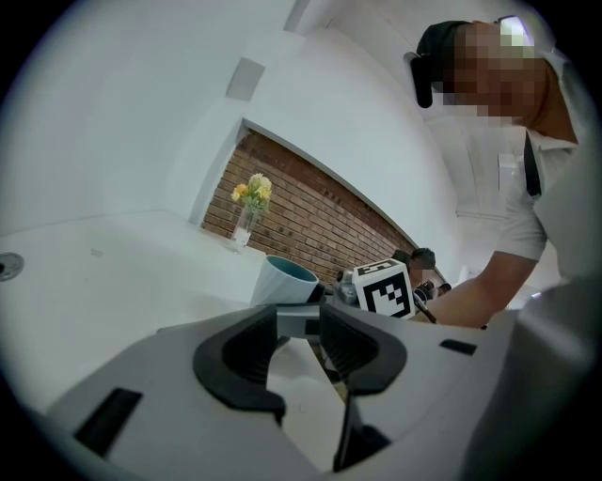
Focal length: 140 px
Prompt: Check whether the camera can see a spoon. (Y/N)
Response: N

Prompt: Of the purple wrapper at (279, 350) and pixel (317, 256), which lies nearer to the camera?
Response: The camera can't see the purple wrapper from here.

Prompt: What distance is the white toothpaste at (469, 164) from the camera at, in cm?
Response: I don't see the white toothpaste anywhere in the frame.

Prompt: Give the pixel coordinates of any cup.
Response: (282, 280)

